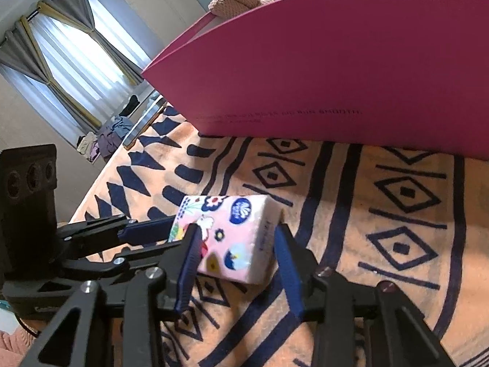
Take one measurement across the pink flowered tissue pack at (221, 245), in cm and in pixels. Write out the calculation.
True span ≈ 4.9 cm
Edges: (214, 277), (233, 196)
Span in pixels = √((233 − 214)² + (277 − 196)²) = 83 px
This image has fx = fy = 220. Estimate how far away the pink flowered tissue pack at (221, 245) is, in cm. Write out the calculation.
Depth = focal length × true span / span in pixels = 220 × 4.9 / 83 = 13.0 cm
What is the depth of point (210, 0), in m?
1.95
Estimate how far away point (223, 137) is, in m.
0.23
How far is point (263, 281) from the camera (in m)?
0.12
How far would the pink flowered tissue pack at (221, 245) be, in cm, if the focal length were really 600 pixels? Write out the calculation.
Depth = focal length × true span / span in pixels = 600 × 4.9 / 83 = 35.4 cm
